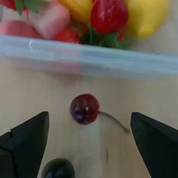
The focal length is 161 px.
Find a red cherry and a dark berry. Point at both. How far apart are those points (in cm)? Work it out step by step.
Red cherry: at (84, 108), depth ≈ 11.8 cm
Dark berry: at (58, 168), depth ≈ 10.9 cm
Gap across the image ≈ 4.4 cm
Depth gap = 11.8 − 10.9 = 0.9 cm
Total distance = √(gap across the image² + depth gap²) = √(4.4² + 0.9²) = 4.5 cm
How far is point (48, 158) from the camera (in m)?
0.126
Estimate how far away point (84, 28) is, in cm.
12.9
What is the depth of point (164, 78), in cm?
15.1
